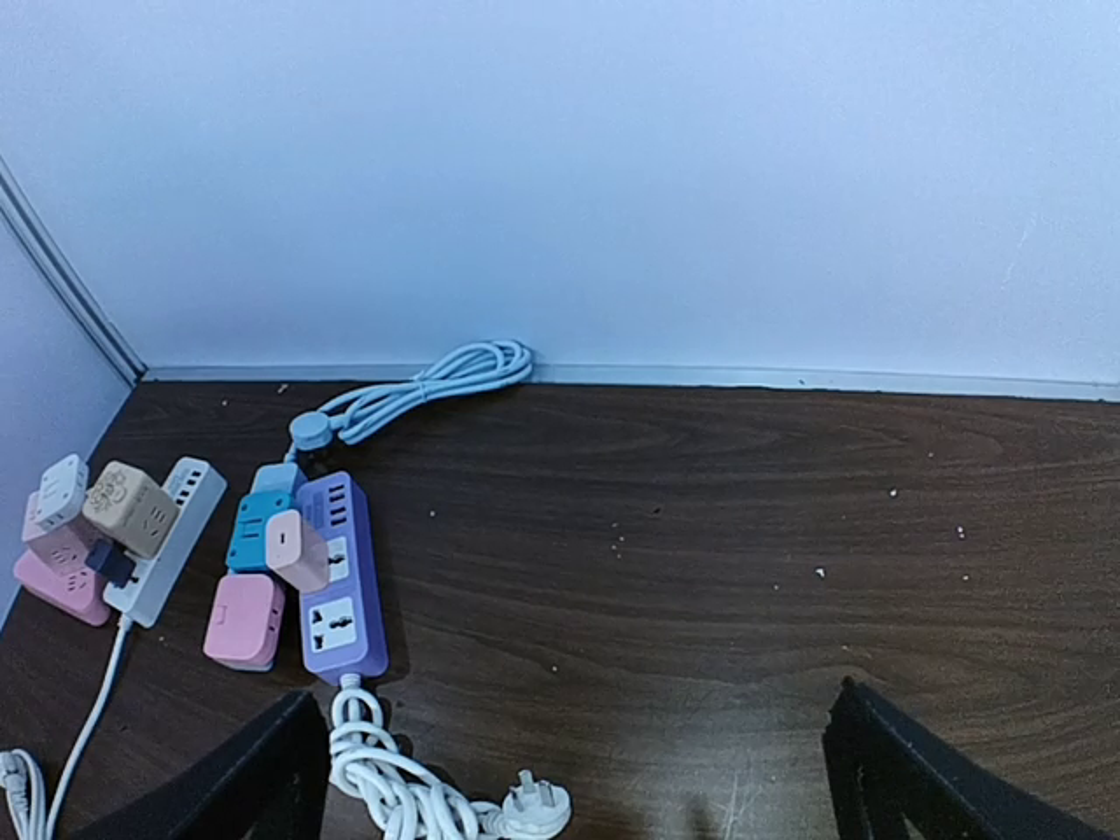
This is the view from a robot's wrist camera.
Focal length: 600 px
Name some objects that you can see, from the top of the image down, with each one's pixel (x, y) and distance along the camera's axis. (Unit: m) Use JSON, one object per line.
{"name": "white power strip", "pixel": [193, 483], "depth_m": 0.462}
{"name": "white plug adapter", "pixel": [62, 492], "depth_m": 0.373}
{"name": "beige plug adapter", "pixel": [125, 504], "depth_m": 0.375}
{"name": "light pink plug adapter", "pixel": [296, 552], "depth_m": 0.347}
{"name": "dark blue plug", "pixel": [105, 559], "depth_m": 0.375}
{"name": "purple power strip", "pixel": [342, 623], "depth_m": 0.355}
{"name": "pink square adapter", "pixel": [244, 625], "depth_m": 0.346}
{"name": "white plug adapter", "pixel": [532, 809], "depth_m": 0.259}

